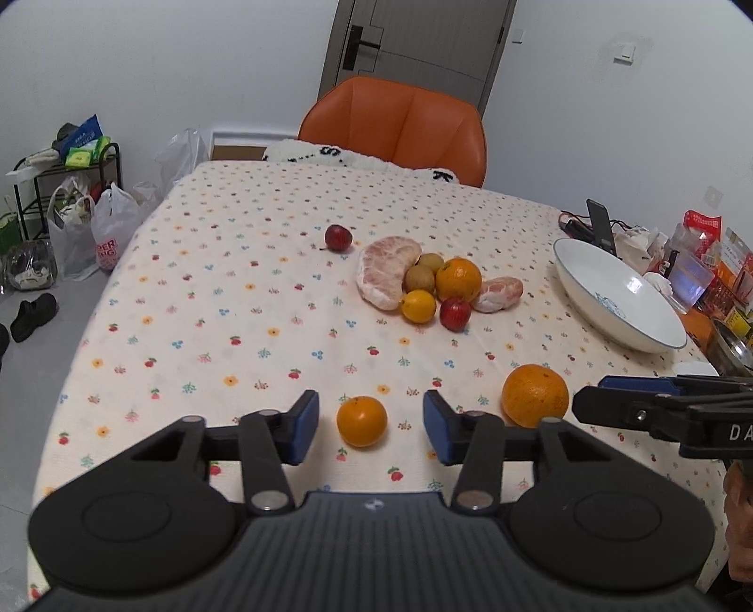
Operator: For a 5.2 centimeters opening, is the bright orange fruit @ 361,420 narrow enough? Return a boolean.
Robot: True
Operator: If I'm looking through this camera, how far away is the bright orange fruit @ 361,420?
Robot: 16.3 centimeters
